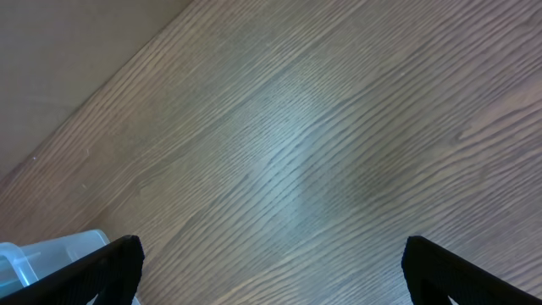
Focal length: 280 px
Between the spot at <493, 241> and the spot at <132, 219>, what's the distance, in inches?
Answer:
19.4 inches.
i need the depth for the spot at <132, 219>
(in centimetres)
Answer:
42.8 centimetres.
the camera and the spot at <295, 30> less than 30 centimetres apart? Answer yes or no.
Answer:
No.
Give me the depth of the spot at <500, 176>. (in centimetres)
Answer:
32.4 centimetres.
